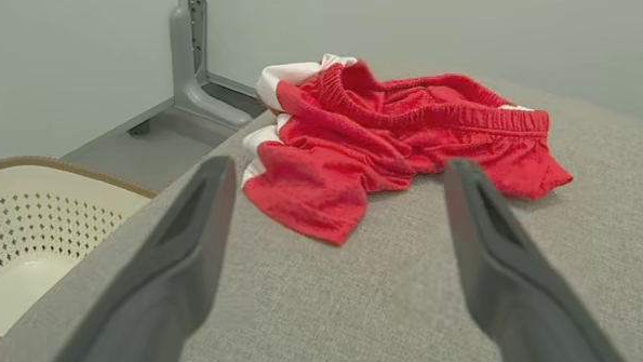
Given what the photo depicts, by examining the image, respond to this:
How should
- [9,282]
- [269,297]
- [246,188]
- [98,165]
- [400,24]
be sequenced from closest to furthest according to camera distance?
[269,297] < [246,188] < [9,282] < [400,24] < [98,165]

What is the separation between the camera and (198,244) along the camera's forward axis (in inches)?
3.34

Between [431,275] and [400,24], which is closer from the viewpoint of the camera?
[431,275]

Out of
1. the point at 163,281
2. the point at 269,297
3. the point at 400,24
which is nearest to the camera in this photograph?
the point at 163,281

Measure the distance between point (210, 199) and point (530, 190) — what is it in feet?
0.932

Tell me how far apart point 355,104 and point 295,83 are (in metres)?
0.048

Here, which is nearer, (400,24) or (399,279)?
(399,279)

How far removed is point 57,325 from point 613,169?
0.380m

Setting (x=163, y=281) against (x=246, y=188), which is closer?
(x=163, y=281)

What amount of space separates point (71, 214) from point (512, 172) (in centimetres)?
60.1

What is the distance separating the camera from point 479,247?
0.084 meters

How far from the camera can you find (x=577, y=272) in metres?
0.301

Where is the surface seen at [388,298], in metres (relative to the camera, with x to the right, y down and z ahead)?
(0.035, 0.061, 0.280)

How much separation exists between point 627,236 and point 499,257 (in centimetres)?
29.8

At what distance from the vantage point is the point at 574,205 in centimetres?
35.0

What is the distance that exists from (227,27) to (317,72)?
73.2 cm

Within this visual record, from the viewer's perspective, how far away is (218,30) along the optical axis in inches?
41.14

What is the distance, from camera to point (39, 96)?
2.344 feet

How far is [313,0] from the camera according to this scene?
916 millimetres

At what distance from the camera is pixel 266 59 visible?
1020 mm

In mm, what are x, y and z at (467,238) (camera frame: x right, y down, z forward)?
(25, 10, 90)

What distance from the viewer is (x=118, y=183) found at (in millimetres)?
677

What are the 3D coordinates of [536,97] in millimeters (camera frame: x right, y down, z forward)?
(205, -80, 496)
